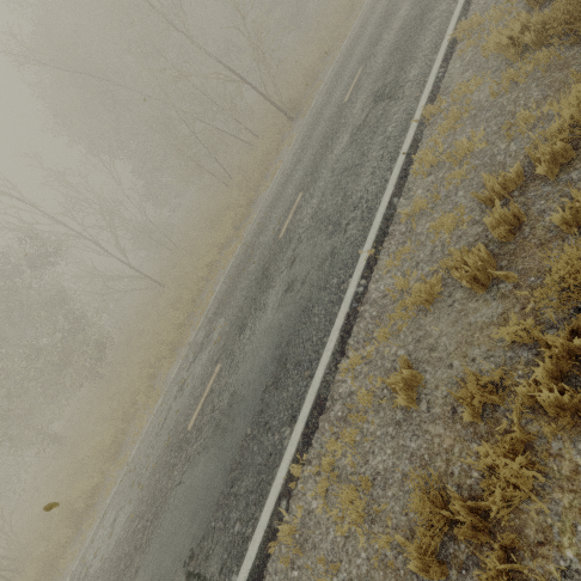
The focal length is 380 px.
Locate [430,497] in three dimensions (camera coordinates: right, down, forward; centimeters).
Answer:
(117, 173, 321)

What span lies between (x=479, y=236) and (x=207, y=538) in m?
5.67

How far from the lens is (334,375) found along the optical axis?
5.49m

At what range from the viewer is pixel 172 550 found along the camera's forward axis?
6177mm

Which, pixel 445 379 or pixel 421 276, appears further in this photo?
pixel 421 276

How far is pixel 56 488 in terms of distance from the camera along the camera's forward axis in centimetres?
1584

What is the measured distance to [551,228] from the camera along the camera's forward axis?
3977 mm

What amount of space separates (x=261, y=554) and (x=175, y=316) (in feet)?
37.9

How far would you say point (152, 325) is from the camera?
61.2 feet

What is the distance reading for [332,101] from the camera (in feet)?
41.6

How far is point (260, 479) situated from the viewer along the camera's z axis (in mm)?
5420

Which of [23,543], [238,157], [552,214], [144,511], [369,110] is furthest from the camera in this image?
[238,157]

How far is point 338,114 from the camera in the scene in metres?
11.3

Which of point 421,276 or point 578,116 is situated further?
point 421,276

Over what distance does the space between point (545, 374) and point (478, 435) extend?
0.83 m

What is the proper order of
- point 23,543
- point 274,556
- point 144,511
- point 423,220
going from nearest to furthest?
point 274,556 → point 423,220 → point 144,511 → point 23,543

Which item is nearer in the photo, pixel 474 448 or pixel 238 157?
pixel 474 448

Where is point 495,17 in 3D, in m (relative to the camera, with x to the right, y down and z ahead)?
(3.78, -5.04, 7.06)

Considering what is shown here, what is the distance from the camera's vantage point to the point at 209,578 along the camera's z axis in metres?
5.17

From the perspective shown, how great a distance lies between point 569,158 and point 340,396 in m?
3.88

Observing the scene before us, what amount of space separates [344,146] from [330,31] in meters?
15.9

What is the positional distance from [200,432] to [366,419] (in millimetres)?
4204

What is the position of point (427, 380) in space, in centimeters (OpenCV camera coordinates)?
(151, 99, 424)
